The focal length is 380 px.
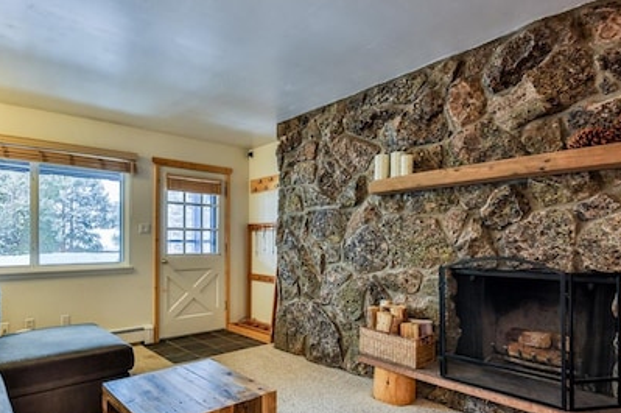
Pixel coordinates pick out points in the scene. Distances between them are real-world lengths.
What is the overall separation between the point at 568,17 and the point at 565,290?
147 centimetres

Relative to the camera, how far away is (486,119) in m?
2.67

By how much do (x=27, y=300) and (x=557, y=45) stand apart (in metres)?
4.40

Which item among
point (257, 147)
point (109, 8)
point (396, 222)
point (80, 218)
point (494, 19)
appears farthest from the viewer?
point (257, 147)

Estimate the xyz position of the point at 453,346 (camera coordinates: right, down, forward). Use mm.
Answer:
(972, 997, 2759)

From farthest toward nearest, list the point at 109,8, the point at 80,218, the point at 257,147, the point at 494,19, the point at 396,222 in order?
the point at 257,147
the point at 80,218
the point at 396,222
the point at 494,19
the point at 109,8

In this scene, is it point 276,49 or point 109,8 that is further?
point 276,49

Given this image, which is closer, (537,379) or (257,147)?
(537,379)

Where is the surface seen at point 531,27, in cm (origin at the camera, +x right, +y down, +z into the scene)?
(122, -100, 251)

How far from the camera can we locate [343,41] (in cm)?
258

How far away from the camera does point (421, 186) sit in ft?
9.10

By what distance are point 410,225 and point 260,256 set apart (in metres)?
2.47

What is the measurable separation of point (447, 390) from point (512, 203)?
1.30 metres

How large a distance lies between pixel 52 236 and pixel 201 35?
8.23ft

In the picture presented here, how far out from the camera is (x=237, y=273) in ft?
16.1

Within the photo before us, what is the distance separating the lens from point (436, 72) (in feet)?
9.61

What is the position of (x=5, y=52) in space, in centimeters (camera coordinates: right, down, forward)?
(-203, -102, 239)

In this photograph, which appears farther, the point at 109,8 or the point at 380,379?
the point at 380,379

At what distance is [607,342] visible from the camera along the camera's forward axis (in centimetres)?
226

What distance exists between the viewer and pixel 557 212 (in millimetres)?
2353

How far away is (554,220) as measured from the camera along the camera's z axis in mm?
2352

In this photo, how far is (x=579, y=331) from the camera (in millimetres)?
2372

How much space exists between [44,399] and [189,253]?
2574 mm
